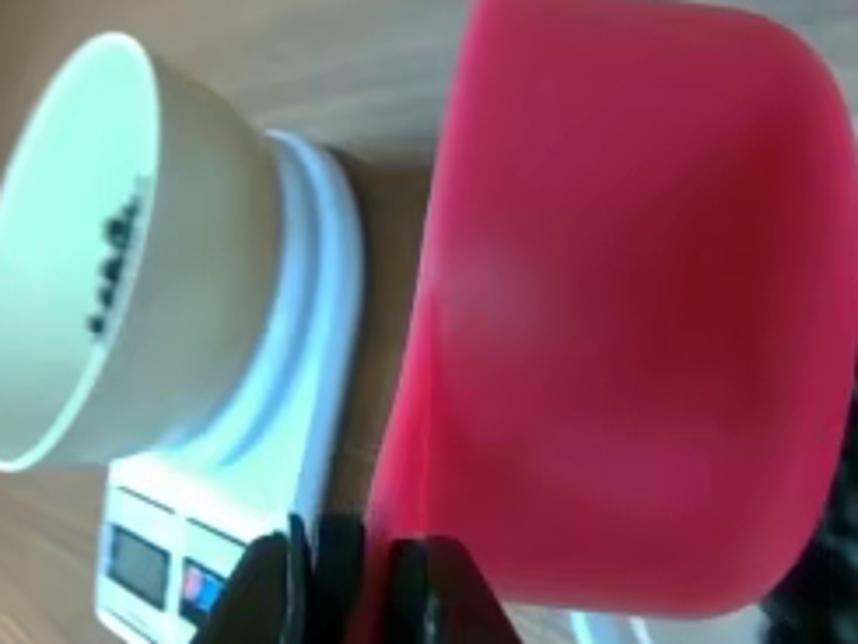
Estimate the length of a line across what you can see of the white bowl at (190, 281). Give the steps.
Physical size ~ 13.8 cm
Edge pixels: (62, 463), (190, 78)
Size in the image = sqrt((190 - 62)**2 + (463 - 78)**2) = 406 px
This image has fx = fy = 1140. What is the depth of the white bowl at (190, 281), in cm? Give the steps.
Depth = focal length * physical size / size in the image = 1140 * 13.8 / 406 = 38.7 cm
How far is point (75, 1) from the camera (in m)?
0.85
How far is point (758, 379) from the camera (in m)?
0.12
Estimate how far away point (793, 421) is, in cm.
12.4
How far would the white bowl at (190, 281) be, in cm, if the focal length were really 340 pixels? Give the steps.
Depth = focal length * physical size / size in the image = 340 * 13.8 / 406 = 11.6 cm
